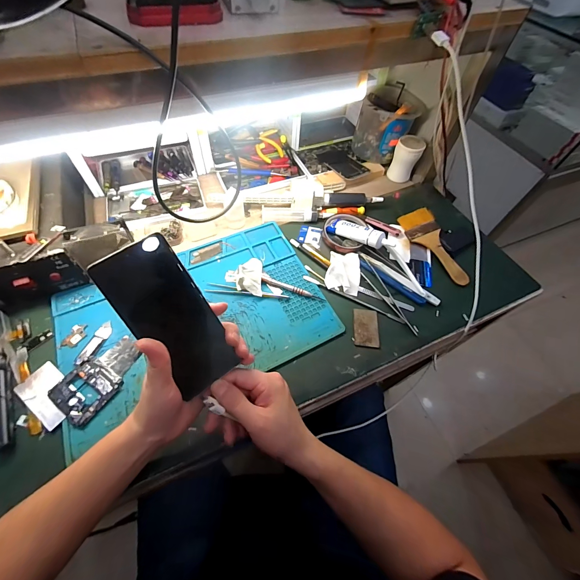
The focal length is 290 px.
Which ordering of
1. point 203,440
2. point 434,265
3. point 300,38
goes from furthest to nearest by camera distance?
1. point 434,265
2. point 203,440
3. point 300,38

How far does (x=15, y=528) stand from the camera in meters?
0.26

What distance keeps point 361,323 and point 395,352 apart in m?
0.06

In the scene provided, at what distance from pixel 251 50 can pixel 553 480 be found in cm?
118.4

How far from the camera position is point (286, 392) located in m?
0.32

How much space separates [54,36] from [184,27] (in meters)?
0.12

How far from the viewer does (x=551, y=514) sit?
0.85 m

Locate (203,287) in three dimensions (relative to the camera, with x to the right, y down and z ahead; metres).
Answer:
(-0.139, -0.006, 0.466)

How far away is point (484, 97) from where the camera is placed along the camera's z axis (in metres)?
1.05

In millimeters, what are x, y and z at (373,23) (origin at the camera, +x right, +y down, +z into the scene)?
(96, -308, 317)

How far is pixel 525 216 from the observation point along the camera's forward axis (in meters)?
1.40

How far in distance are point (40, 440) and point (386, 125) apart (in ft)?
2.40

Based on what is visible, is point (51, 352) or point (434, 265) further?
point (434, 265)

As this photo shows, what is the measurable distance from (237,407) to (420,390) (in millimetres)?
1050

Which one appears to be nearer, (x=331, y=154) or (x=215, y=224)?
(x=215, y=224)

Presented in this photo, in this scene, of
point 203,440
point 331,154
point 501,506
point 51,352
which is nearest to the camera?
point 203,440

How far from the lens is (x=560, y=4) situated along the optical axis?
80.4 cm

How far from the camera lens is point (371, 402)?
67.8 centimetres

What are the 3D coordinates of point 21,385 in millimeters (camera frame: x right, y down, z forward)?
(-343, 121, 373)

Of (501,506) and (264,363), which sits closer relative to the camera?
(264,363)

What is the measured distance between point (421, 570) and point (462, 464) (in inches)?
35.56

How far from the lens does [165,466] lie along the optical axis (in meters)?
0.35

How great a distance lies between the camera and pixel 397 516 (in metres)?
0.33
